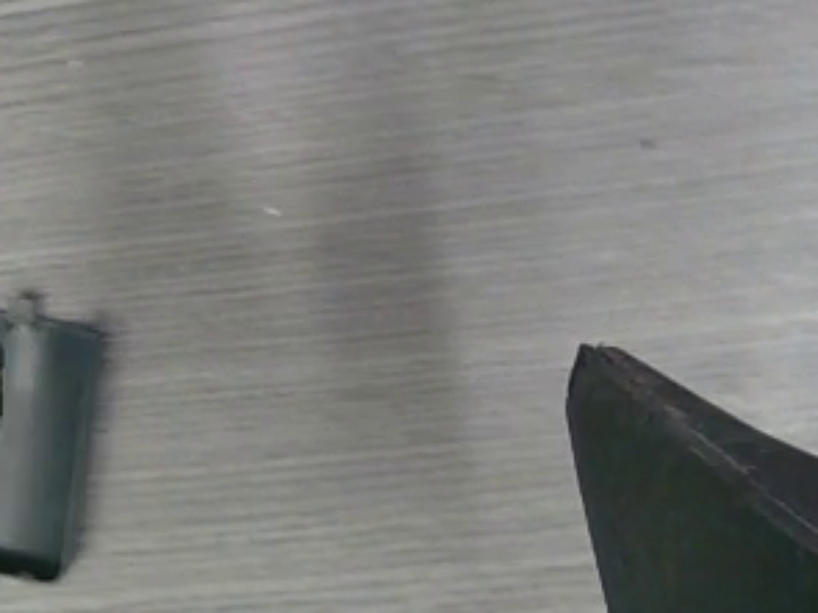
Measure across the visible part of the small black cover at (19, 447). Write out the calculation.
True size ~ 6.2 cm
Opposite edges: (19, 295), (19, 575)
Size in the image = 575 - 295 = 280 px
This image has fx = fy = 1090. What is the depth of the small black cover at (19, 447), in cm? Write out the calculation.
Depth = focal length * true size / size in the image = 1090 * 6.2 / 280 = 24.1 cm
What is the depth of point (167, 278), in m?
0.232
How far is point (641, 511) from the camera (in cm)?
12.0
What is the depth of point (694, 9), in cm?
21.7
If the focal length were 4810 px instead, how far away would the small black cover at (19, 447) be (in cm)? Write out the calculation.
Depth = focal length * true size / size in the image = 4810 * 6.2 / 280 = 106.5 cm
